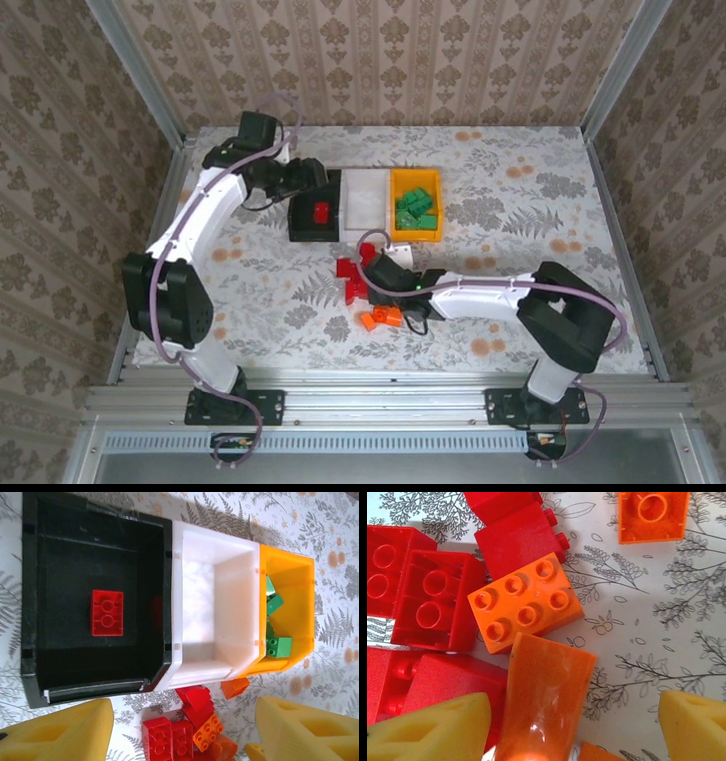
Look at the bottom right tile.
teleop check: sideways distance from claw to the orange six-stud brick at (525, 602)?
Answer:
0.9 inches left
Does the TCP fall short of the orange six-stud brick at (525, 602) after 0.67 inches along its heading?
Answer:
Yes
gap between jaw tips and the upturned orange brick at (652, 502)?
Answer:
3.8 inches
